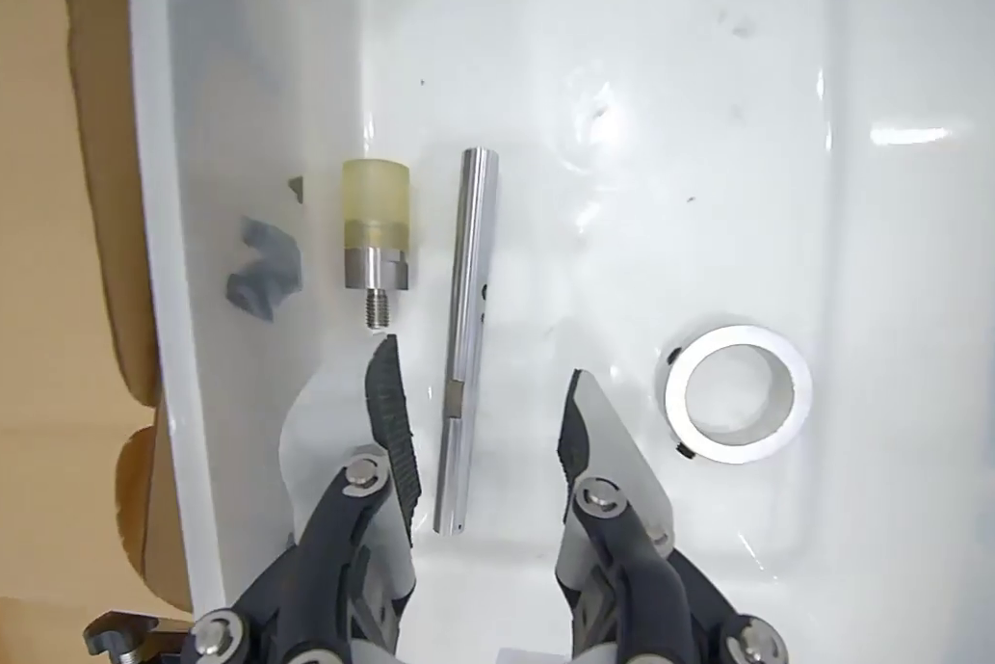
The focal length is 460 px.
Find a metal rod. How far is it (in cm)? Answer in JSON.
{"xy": [477, 199], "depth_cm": 17.6}
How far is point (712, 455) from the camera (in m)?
0.166
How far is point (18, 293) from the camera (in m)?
0.168
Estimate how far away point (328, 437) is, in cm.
9.7
